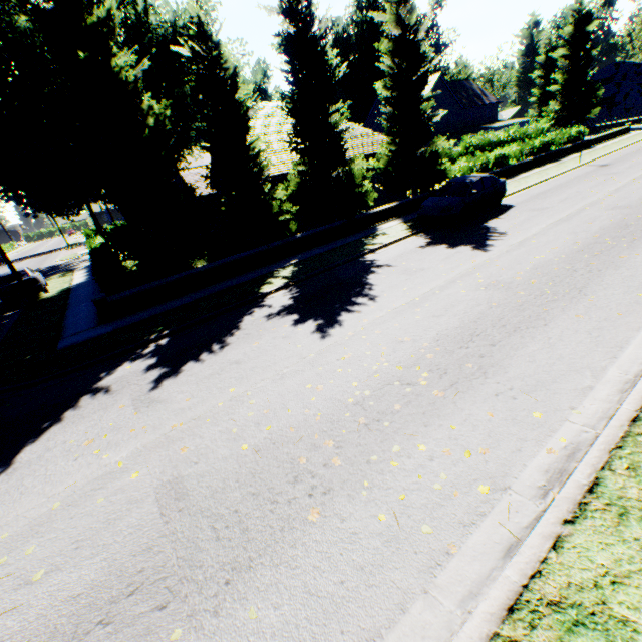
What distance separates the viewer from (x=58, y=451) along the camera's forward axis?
540 cm

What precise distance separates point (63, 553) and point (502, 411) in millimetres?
5645

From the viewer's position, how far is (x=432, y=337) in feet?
20.6

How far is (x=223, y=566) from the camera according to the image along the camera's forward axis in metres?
3.26

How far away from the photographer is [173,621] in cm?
292

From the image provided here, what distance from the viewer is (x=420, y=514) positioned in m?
3.34

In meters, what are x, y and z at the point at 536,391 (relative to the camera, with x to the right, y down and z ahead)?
(3.03, 1.00, 4.52)

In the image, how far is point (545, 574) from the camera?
260 cm

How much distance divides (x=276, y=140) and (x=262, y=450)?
62.7 feet

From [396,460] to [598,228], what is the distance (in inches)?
425

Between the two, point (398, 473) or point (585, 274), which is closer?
point (398, 473)

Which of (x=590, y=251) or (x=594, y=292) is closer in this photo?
(x=594, y=292)

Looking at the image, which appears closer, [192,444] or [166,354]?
[192,444]

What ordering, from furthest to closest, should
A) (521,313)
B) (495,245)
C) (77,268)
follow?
(77,268), (495,245), (521,313)

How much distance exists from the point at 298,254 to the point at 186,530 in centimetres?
1208

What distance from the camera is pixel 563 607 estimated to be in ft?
7.90

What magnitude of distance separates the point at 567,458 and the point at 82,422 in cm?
764

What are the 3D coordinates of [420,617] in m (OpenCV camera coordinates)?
(0.81, 2.41, 2.61)

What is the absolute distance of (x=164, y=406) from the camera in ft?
19.6

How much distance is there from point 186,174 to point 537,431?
94.1 feet

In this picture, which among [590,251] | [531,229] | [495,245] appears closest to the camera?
[590,251]

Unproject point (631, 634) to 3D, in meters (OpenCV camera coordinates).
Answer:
(2.15, 2.17, 2.22)

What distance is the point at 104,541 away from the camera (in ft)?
12.3
